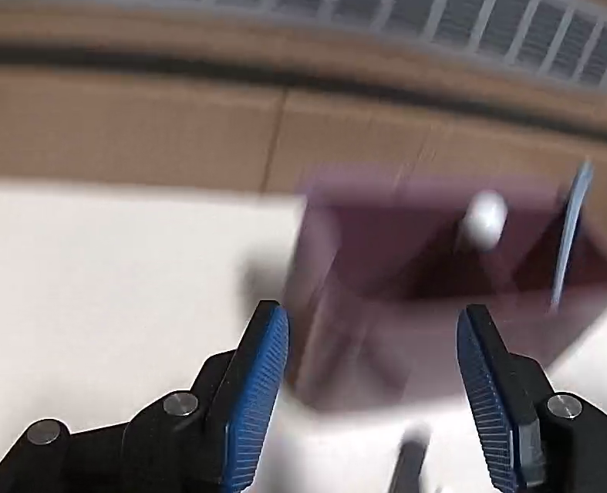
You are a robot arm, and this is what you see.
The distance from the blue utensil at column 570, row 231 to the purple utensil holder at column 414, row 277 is 4.1 inches.
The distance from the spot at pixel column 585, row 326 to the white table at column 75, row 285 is 12.1 inches.
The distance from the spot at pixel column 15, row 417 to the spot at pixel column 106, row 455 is 7.3 inches.
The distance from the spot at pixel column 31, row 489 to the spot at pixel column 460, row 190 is 9.5 inches.
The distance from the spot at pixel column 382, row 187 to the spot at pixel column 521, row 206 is 3.7 inches.
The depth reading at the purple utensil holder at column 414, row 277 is 10.9 inches.
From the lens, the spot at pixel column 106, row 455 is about 2.9 inches away.
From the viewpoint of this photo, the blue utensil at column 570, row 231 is 10.4 inches away.
